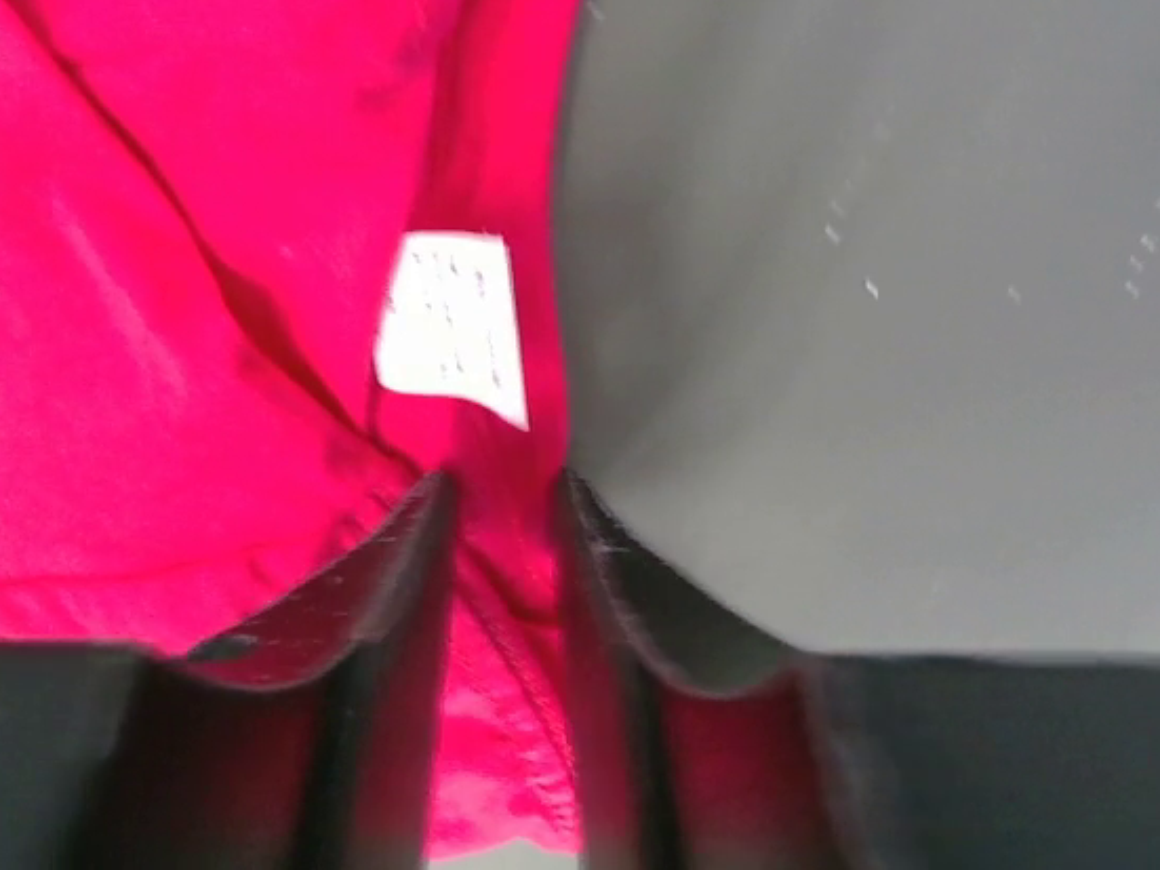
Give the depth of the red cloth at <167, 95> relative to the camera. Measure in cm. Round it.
12 centimetres
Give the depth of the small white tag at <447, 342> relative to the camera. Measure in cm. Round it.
13 centimetres
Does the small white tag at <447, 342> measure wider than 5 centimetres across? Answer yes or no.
No
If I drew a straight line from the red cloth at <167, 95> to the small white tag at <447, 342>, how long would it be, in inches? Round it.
2 inches
